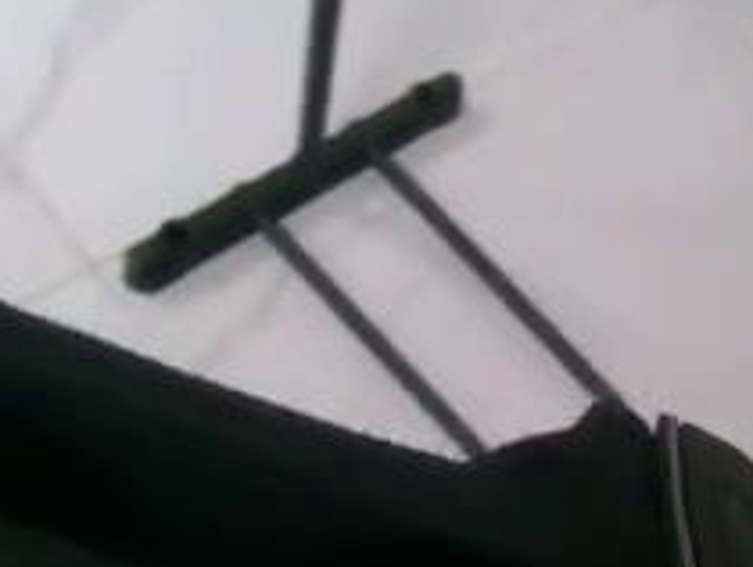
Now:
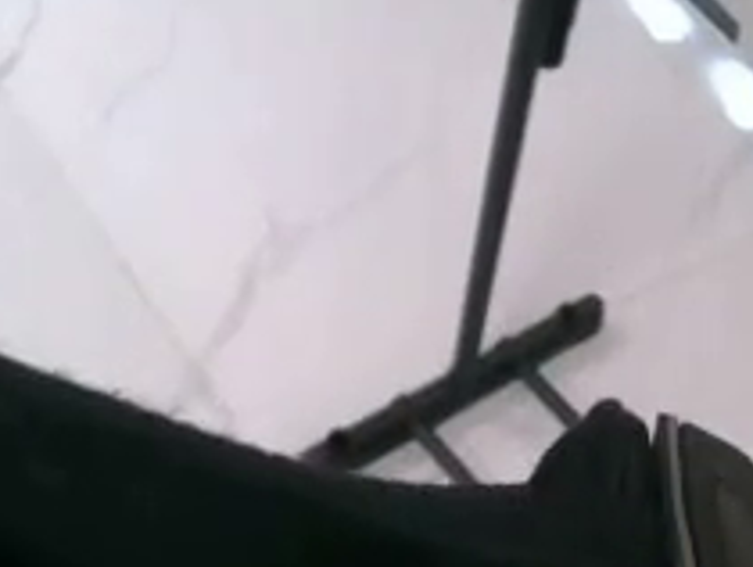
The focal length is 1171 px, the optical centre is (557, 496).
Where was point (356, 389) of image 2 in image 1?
[190, 177]
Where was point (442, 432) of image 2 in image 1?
[289, 224]
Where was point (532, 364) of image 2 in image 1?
[385, 150]
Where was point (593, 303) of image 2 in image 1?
[451, 83]
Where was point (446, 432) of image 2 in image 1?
[293, 225]
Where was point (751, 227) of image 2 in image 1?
[622, 3]
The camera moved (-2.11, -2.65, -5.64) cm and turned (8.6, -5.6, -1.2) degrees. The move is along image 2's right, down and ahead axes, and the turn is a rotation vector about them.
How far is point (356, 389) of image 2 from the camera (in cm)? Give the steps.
In image 1: (190, 177)
Lens distortion: small
Corrected for the turn = (190, 177) rotated by (-8.6, 5.6, 1.2) degrees = (326, 359)
Parallax in x = 326 - 356 = -30 px
Pixels from centre = 326 - 557 = -231 px
Depth = (focal length × move right - pixels from centre × move ahead) / parallax = (1171 × (-2.11) - (-231) × (-5.64)) / (-30) = (-2470.81 - 1302.84) / (-30) = -3773.65 / (-30) = 125.8 cm
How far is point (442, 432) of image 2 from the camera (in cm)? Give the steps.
In image 1: (289, 224)
Lens distortion: small
Corrected for the turn = (289, 224) rotated by (-8.6, 5.6, 1.2) degrees = (416, 403)
Parallax in y = 403 - 432 = -29 px
Pixels from centre = 403 - 496 = -93 px
Depth = (focal length × move down - pixels from centre × move ahead) / parallax = (1171 × (-2.65) - (-93) × (-5.64)) / (-29) = (-3103.15 - 524.52) / (-29) = -3627.67 / (-29) = 125.1 cm
